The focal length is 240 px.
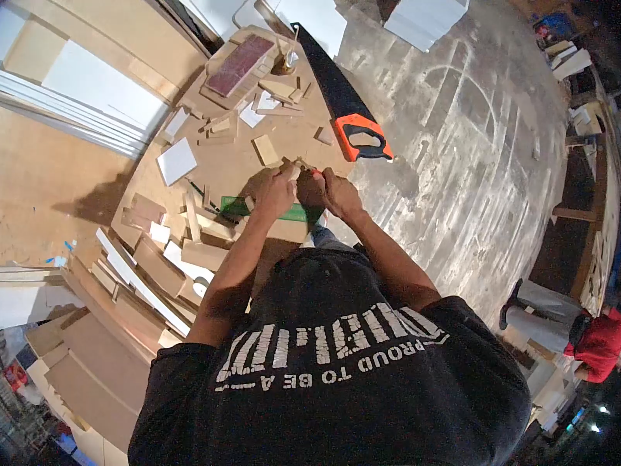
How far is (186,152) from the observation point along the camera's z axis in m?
0.521

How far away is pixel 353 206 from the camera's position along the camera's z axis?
0.506 m

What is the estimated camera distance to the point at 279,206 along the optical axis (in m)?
0.500

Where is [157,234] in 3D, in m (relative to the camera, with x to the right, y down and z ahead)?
(-0.432, 0.007, 0.580)

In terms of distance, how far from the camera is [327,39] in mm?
1398

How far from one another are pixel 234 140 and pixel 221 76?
0.660ft

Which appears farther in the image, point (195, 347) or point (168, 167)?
point (168, 167)

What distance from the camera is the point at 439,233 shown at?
155.0 cm

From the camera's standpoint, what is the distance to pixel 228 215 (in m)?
0.595

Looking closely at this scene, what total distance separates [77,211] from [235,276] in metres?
1.113

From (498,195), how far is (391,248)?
1869 millimetres

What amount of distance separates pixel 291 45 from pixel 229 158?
39.2 centimetres

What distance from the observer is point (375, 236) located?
1.530 ft

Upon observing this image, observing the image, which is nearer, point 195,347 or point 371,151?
point 195,347

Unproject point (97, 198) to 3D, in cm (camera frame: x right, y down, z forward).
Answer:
(-106.1, -16.7, 83.2)

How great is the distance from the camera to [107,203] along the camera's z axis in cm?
89.2

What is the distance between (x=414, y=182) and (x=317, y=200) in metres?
1.180

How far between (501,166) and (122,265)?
2.639 meters

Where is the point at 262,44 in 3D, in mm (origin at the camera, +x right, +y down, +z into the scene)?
(-127, -535, 514)

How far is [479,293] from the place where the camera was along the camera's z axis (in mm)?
1689
